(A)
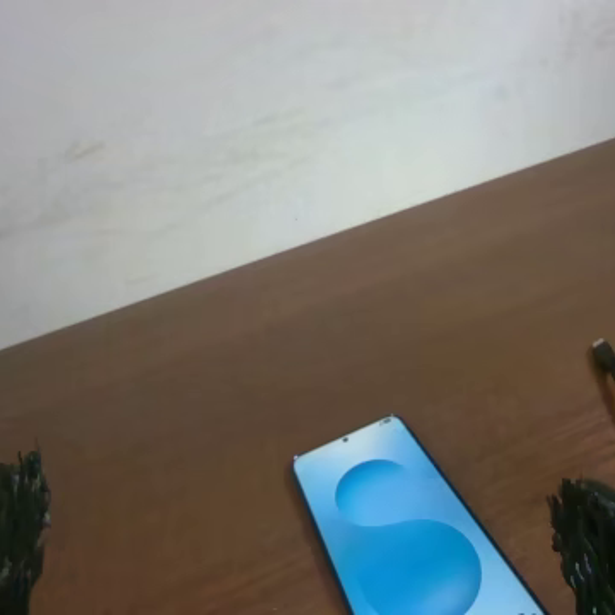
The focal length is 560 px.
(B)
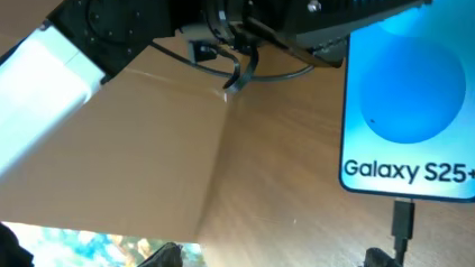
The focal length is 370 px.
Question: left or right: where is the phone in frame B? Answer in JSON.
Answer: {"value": "right"}

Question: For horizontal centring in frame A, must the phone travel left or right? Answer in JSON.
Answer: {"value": "left"}

